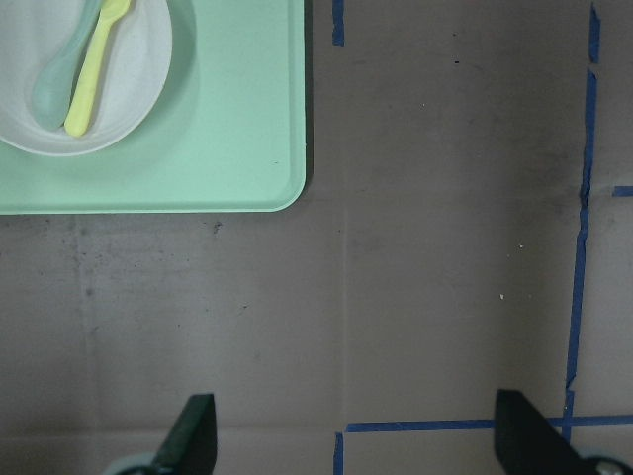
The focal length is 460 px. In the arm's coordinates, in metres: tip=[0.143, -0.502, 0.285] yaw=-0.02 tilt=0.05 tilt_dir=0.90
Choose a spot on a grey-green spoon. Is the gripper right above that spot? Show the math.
Grey-green spoon: pixel (53, 83)
Where the gripper would land: (323, 275)
Gap right in the image ≈ -0.238 m
Gap up in the image ≈ 0.180 m
Image right, in the arm's axes = (cos(yaw), sin(yaw)) = (cos(-0.02), sin(-0.02)) = (1.000, -0.020)
Image up, in the arm's axes = (-sin(yaw), cos(yaw)) = (0.020, 1.000)
Move = gap right × image right + gap up × image up = -0.238 × (1.000, -0.020) + 0.180 × (0.020, 1.000) = (-0.234, 0.185) m
New position = tip + move = (0.143, -0.502) + (-0.234, 0.185) = (-0.091, -0.317) m
Distance to move = √((-0.234)² + 0.185²) = 0.298 m
Lined up (within 0.02 m)? 0.298 ≥ 0.02, so no
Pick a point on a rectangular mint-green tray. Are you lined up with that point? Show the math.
Rectangular mint-green tray: pixel (219, 145)
Where the gripper would land: (323, 275)
Gap right in the image ≈ -0.095 m
Gap up in the image ≈ 0.124 m
Image right, in the arm's axes = (cos(yaw), sin(yaw)) = (cos(-0.02), sin(-0.02)) = (1.000, -0.020)
Image up, in the arm's axes = (-sin(yaw), cos(yaw)) = (0.020, 1.000)
Move = gap right × image right + gap up × image up = -0.095 × (1.000, -0.020) + 0.124 × (0.020, 1.000) = (-0.093, 0.126) m
New position = tip + move = (0.143, -0.502) + (-0.093, 0.126) = (0.050, -0.376) m
Distance to move = √((-0.093)² + 0.126²) = 0.157 m
Lined up (within 0.02 m)? 0.157 ≥ 0.02, so no
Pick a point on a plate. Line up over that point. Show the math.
Plate: pixel (36, 27)
Where the gripper would land: (323, 275)
Gap right in the image ≈ -0.252 m
Gap up in the image ≈ 0.230 m
Image right, in the arm's axes = (cos(yaw), sin(yaw)) = (cos(-0.02), sin(-0.02)) = (1.000, -0.020)
Image up, in the arm's axes = (-sin(yaw), cos(yaw)) = (0.020, 1.000)
Move = gap right × image right + gap up × image up = -0.252 × (1.000, -0.020) + 0.230 × (0.020, 1.000) = (-0.247, 0.235) m
New position = tip + move = (0.143, -0.502) + (-0.247, 0.235) = (-0.104, -0.267) m
Distance to move = √((-0.247)² + 0.235²) = 0.341 m
Lined up already (within 0.02 m)? 0.341 ≥ 0.02, so no
